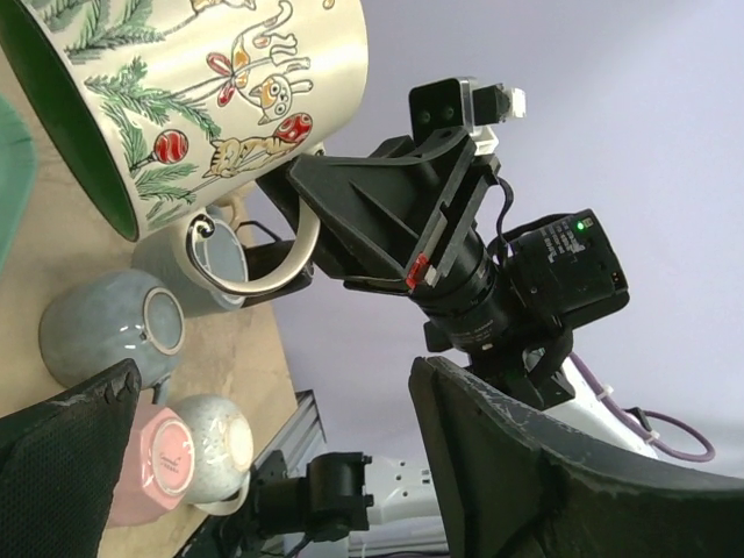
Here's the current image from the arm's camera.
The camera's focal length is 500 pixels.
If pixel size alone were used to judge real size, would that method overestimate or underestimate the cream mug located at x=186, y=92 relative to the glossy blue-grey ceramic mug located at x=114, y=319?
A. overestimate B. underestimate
A
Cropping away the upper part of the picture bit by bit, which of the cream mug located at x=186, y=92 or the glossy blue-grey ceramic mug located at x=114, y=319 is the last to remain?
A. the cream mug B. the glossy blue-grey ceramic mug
B
